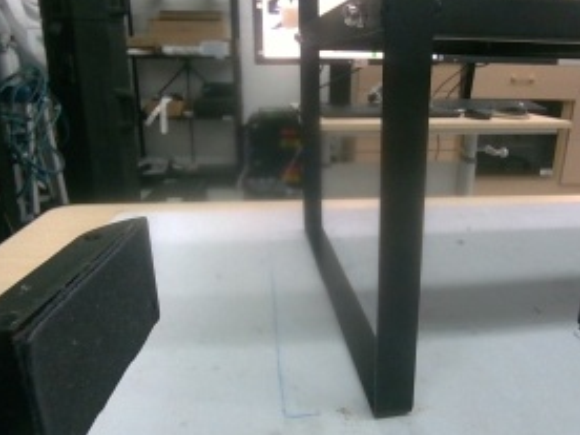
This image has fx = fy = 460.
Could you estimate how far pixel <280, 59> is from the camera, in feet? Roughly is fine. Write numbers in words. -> five feet
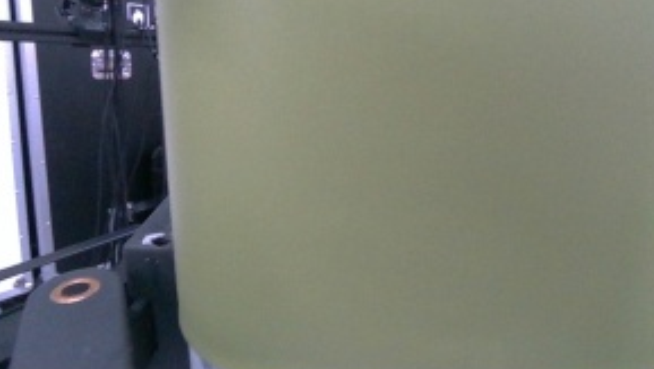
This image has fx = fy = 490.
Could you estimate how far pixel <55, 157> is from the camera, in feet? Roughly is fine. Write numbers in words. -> six feet
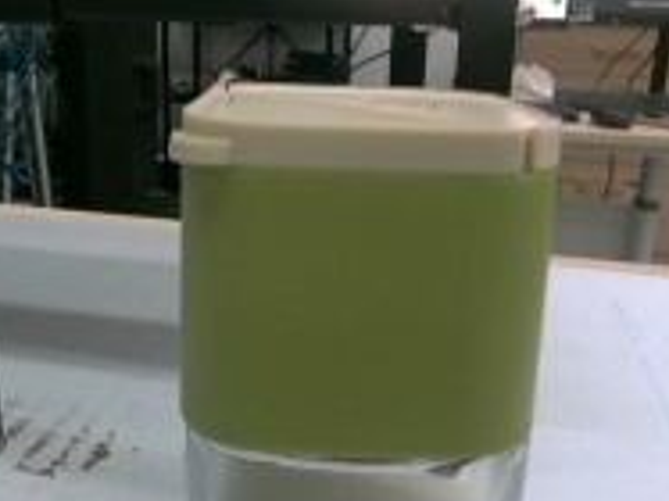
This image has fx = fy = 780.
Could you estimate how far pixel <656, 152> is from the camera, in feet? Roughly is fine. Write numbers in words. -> four feet
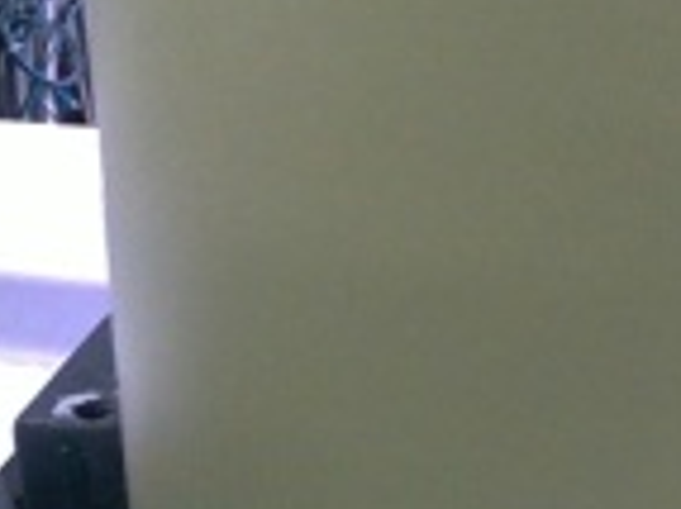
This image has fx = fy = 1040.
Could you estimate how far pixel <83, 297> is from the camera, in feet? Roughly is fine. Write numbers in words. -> one foot
